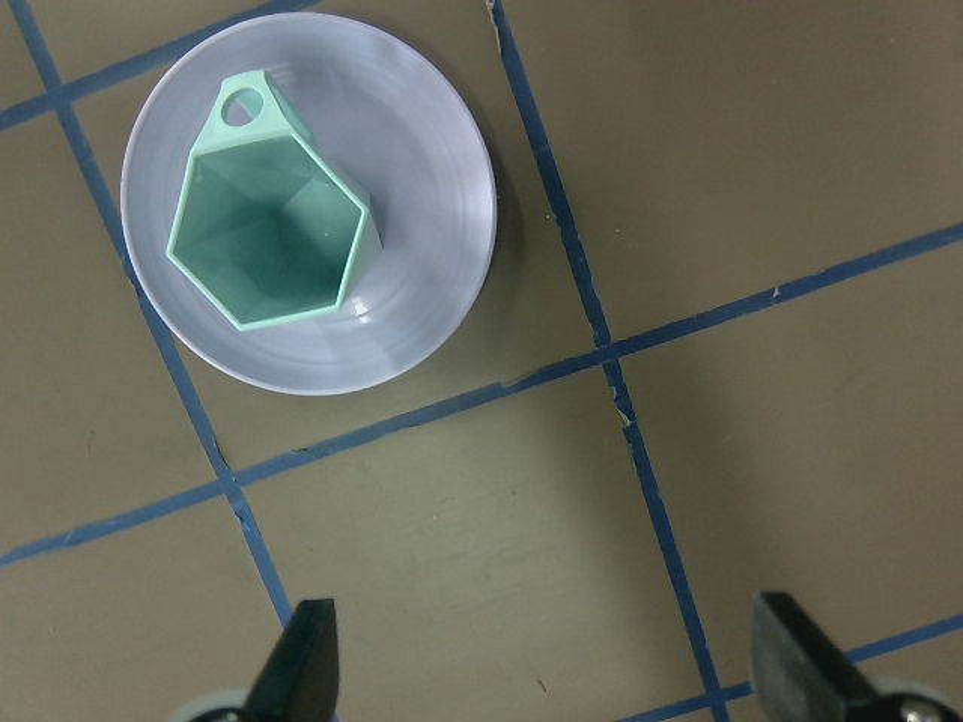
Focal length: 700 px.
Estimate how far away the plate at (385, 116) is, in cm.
37.8
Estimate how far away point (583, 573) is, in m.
0.435
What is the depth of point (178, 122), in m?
0.374
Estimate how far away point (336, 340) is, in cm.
40.3
